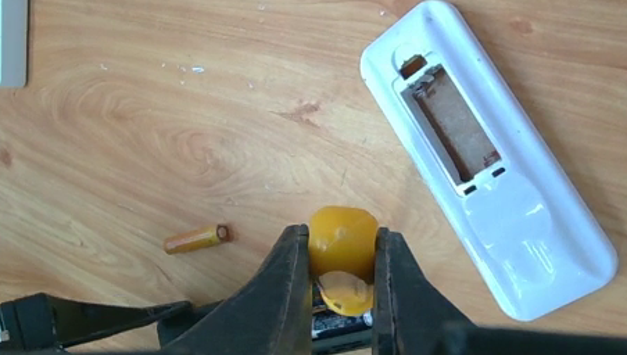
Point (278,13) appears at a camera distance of 30.1 centimetres.
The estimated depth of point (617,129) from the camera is 22.0 centimetres.
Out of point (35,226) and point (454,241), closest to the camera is point (454,241).
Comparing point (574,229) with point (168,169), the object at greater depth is point (168,169).
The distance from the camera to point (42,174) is 41.9 centimetres.
